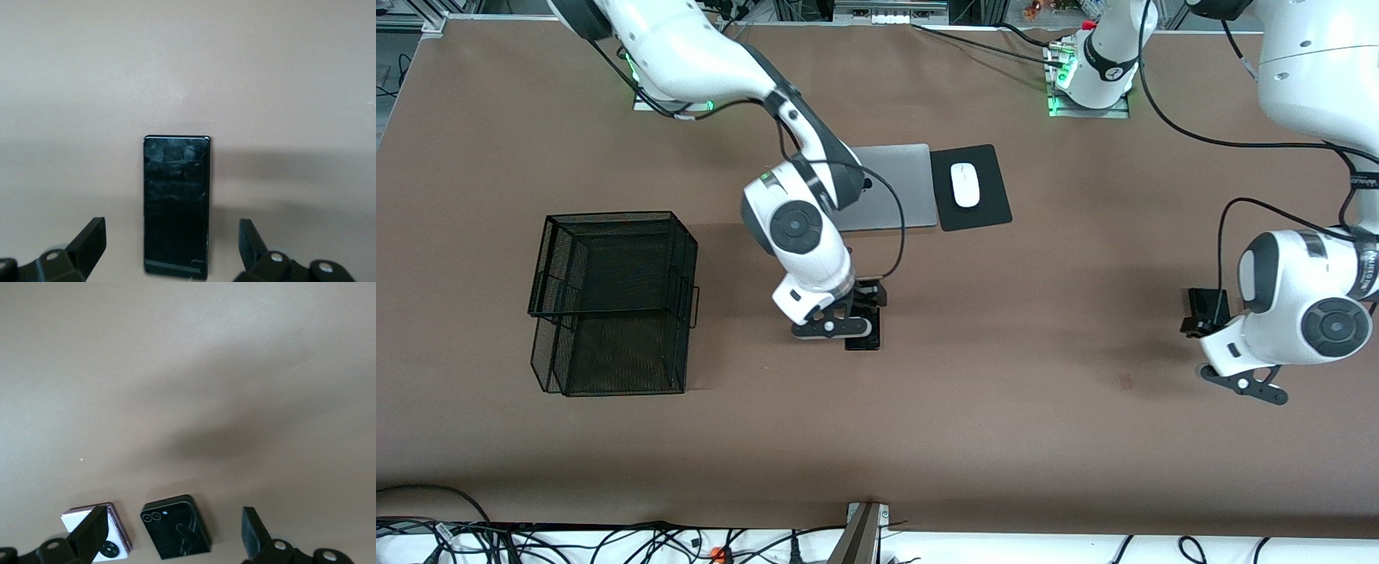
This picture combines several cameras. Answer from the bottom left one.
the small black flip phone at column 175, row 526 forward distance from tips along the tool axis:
0.12 metres
